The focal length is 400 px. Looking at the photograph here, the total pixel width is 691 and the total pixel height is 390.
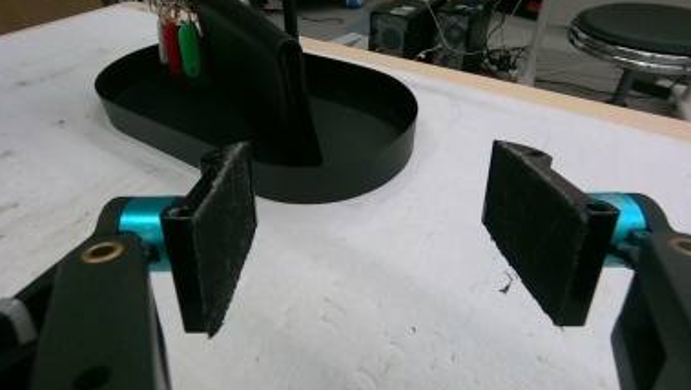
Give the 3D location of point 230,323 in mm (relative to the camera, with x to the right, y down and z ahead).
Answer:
(-56, 62, 192)

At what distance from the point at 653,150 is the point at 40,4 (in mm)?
2061

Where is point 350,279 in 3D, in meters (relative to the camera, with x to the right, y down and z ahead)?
(0.003, 0.045, 0.210)

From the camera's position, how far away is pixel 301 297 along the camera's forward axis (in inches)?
7.95

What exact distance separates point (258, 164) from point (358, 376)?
0.14 m

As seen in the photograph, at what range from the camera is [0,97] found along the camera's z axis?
1.255 ft

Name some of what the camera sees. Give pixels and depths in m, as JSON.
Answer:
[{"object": "tray", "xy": [345, 168], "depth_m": 0.241}]

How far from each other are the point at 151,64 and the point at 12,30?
1714mm

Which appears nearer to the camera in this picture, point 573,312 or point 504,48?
point 573,312

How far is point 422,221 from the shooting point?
0.794 feet

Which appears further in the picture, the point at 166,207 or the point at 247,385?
the point at 247,385

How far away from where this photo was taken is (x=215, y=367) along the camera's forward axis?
6.90 inches

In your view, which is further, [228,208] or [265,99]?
[265,99]

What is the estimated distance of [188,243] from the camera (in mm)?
76

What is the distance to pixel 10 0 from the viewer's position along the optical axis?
150.5 centimetres

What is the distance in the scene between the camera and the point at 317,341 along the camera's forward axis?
184 mm

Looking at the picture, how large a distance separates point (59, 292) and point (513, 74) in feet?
6.66

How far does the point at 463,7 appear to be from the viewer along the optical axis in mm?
1608
